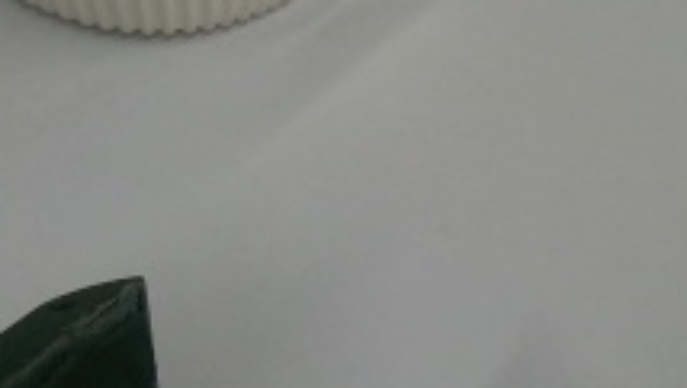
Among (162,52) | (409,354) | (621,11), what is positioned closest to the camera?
(409,354)

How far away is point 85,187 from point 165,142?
0.03m

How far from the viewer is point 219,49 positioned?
10.83 inches

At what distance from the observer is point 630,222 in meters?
0.23

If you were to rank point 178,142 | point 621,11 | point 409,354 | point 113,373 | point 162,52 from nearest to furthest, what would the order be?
point 113,373 < point 409,354 < point 178,142 < point 162,52 < point 621,11

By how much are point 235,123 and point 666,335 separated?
15.6 centimetres

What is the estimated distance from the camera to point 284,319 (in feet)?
0.63

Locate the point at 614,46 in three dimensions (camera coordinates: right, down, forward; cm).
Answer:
(11.9, -6.5, 29.9)

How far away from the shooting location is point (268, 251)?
21.0 cm

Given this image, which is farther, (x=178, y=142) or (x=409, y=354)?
(x=178, y=142)

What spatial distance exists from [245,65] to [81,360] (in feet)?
0.67

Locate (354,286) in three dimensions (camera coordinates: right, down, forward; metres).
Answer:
(0.004, 0.027, 0.202)

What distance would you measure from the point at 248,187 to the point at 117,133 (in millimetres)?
49

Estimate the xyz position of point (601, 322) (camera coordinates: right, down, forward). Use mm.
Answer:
(77, 38, 198)

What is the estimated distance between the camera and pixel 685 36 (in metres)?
0.31

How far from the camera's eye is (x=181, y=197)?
22.2cm

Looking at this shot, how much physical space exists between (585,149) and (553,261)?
5.9cm

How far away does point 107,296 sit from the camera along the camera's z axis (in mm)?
85

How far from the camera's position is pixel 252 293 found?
0.20m

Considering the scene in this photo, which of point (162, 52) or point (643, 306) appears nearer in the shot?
point (643, 306)

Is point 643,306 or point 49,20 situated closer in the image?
point 643,306

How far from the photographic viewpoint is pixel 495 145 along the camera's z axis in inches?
9.79

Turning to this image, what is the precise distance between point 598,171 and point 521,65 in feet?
0.20
